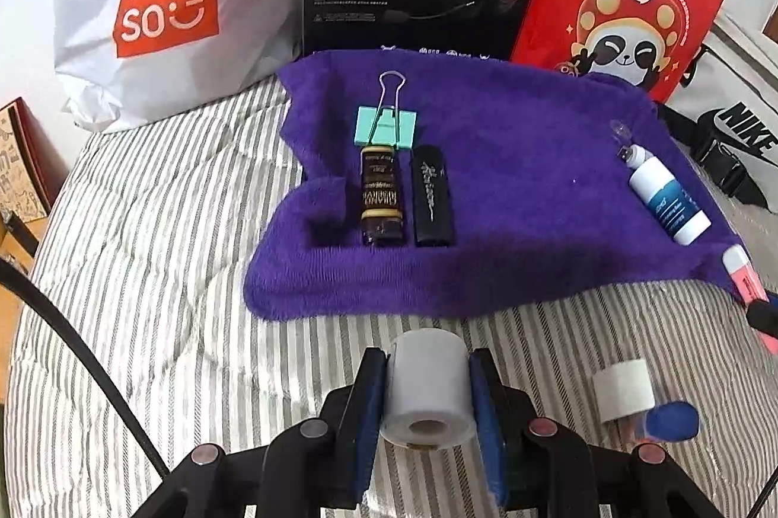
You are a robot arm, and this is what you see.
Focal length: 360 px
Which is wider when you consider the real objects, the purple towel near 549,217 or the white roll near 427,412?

purple towel

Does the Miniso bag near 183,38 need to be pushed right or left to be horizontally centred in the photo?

right

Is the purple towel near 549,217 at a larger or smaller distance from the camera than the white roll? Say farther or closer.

farther

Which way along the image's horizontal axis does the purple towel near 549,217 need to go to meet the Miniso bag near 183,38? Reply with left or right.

left

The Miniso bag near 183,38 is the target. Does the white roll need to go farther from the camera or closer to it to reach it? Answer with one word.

farther

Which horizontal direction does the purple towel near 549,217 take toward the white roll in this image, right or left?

left

